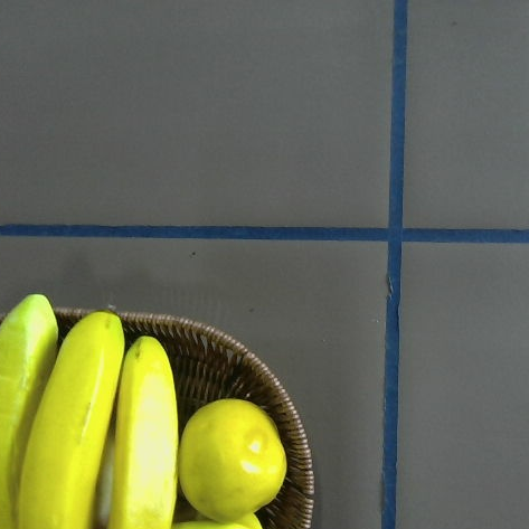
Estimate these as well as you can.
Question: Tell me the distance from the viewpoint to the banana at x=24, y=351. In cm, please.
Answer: 33.7 centimetres from the camera.

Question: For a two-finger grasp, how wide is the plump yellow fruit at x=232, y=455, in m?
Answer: Looks like 0.068 metres.

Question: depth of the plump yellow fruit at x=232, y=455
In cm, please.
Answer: Looks like 32.5 centimetres.

